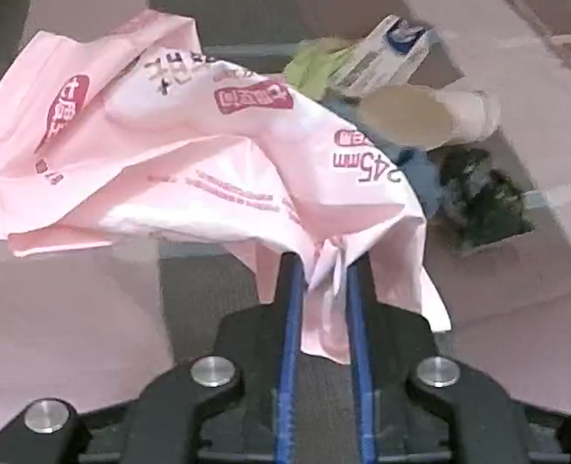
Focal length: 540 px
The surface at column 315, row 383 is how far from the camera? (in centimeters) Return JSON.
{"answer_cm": 27.9}
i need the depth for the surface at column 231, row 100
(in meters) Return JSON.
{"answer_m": 0.122}
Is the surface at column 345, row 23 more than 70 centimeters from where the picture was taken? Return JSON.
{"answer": false}
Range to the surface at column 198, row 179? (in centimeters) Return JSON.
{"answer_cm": 11.9}
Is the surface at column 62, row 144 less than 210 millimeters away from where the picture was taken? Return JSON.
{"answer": true}
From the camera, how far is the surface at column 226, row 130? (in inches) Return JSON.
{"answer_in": 4.8}
